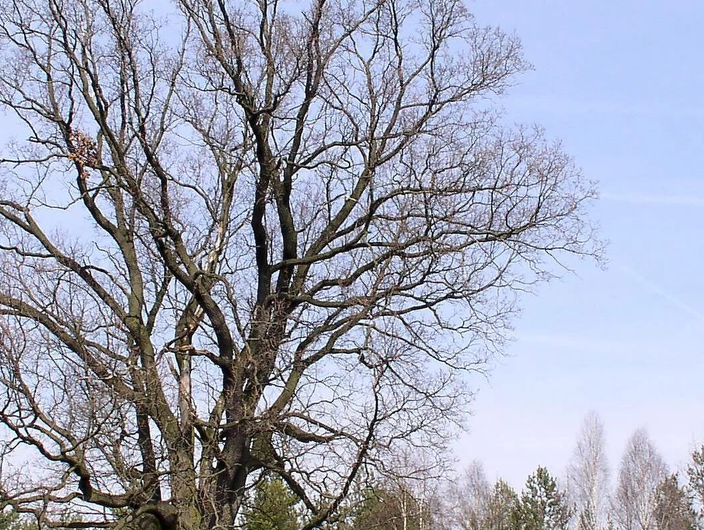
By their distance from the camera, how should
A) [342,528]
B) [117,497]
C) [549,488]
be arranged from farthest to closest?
[549,488], [342,528], [117,497]

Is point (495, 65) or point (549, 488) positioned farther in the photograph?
point (549, 488)

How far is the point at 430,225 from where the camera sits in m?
19.9

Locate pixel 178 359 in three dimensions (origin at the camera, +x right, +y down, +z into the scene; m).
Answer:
(-3.61, 1.98, 20.62)

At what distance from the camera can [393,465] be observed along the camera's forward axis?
63.4 feet

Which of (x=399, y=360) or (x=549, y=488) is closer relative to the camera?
(x=399, y=360)

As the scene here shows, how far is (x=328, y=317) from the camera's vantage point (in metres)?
20.7

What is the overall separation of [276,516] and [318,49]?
69.0 ft

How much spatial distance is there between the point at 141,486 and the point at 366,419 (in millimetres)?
4460

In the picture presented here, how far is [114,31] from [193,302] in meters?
5.90

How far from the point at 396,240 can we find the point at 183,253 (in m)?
4.37

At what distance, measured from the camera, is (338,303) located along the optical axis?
66.4ft

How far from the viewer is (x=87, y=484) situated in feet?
60.8

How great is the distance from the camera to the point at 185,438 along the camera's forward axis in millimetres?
19107

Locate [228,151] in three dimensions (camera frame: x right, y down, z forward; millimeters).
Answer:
(-2658, -2455, 21520)

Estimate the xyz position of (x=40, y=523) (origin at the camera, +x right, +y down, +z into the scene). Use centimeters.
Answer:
(-560, 464, 1771)

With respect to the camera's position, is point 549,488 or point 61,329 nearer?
point 61,329

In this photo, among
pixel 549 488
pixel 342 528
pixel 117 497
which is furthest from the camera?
pixel 549 488

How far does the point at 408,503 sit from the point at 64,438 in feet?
33.3

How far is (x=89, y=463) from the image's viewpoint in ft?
60.6

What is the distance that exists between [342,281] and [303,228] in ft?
6.44

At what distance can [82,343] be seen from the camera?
19.1 meters

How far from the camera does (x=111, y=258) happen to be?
21.7 metres
